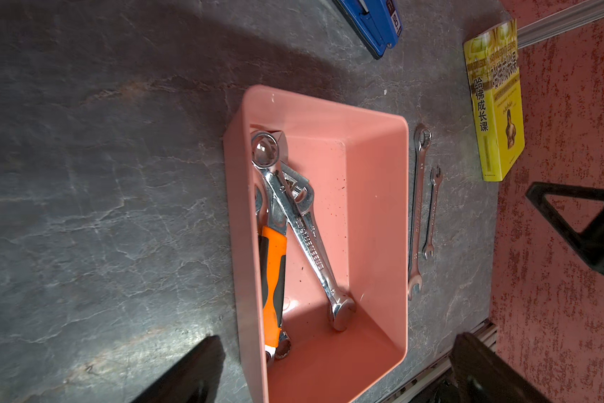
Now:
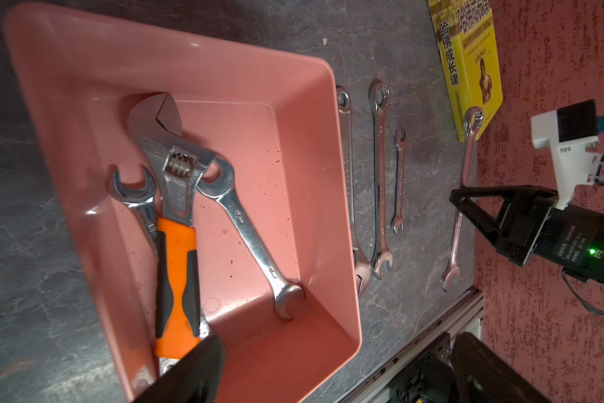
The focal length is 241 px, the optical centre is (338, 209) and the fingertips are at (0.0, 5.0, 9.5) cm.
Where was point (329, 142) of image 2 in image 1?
[396, 177]
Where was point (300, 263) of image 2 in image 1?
[351, 277]
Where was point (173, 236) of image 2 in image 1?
[273, 242]
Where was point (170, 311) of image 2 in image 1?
[265, 302]
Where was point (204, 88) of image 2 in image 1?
[303, 128]
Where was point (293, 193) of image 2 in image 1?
[353, 215]
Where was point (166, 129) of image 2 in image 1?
[279, 159]
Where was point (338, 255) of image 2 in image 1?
[393, 272]
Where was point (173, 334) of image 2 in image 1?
[266, 321]
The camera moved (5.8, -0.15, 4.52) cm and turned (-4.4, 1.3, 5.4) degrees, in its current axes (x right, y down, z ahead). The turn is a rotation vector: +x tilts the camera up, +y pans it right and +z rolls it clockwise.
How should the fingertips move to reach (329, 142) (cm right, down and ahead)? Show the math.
In image 1: (396, 177)
Lens distortion: small
With the camera's turn undone = (396, 177) rotated by (4.4, -1.3, -5.4) degrees = (387, 153)
Shift in x = 387 - 329 = 58 px
Pixels from centre = 387 - 338 = 49 px
Depth = (focal length * move right - pixels from centre * move ahead) / shift = (241 * 5.8 - 49 * 4.52) / 58 = (1397.8 - 221.48) / 58 = 1176.32 / 58 = 20.3 cm
Right of the camera ~ -0.7 cm
Down from the camera ~ -5.3 cm
From the fingertips = (right, down, depth) - fingertips = (-0.7, -5.3, 20.3) - (0.0, 5.0, 9.5) = (-0.7, -10.3, 10.8) cm
Is that point where the fingertips would close? no
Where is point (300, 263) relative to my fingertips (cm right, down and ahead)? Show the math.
In image 1: (351, 277)
Lens distortion: small
With the camera's turn undone = (351, 277) rotated by (4.4, -1.3, -5.4) degrees = (351, 256)
Shift in x = 351 - 300 = 51 px
Pixels from centre = 351 - 338 = 13 px
Depth = (focal length * move right - pixels from centre * move ahead) / shift = (241 * 5.8 - 13 * 4.52) / 51 = (1397.8 - 58.76) / 51 = 1339.04 / 51 = 26.3 cm
Right of the camera ~ -4.1 cm
Down from the camera ~ 5.6 cm
From the fingertips = (right, down, depth) - fingertips = (-4.1, 5.6, 26.3) - (0.0, 5.0, 9.5) = (-4.1, 0.6, 16.8) cm
Is that point where the fingertips would close? no
